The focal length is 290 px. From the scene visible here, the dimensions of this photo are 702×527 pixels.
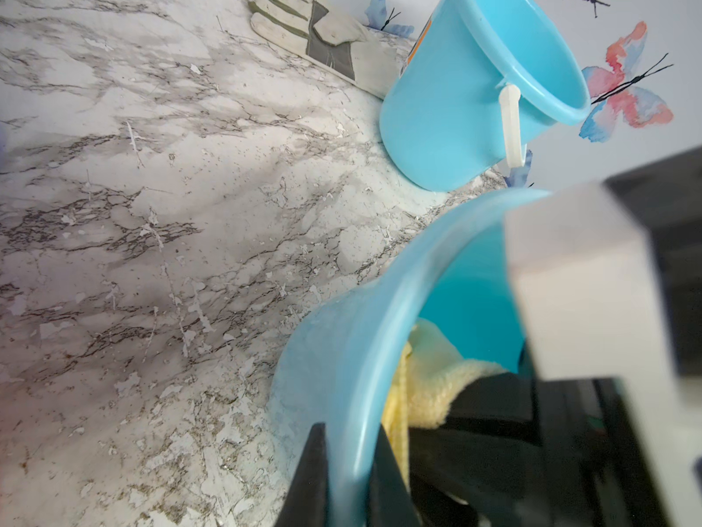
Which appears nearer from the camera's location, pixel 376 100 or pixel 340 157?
pixel 340 157

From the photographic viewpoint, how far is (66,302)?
19.5 centimetres

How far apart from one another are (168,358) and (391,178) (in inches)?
12.84

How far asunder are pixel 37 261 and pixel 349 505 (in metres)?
0.259

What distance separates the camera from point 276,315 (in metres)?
0.265

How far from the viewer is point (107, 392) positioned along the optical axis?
0.190 metres

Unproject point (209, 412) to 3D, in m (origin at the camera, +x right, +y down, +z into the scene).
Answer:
(-0.106, 0.104, 0.214)

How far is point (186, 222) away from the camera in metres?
0.254

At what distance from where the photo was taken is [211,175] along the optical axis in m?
0.281

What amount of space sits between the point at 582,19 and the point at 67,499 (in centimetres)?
82.3

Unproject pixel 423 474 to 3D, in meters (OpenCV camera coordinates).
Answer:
(0.018, 0.049, 0.073)

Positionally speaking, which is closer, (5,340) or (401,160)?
(5,340)

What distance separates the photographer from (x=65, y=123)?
0.234 metres

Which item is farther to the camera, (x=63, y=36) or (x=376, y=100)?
(x=376, y=100)

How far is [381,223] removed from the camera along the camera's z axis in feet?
1.225

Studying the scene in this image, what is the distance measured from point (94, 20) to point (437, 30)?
13.32 inches

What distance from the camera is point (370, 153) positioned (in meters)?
0.409

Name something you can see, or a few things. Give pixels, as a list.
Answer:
- wall (696, 75)
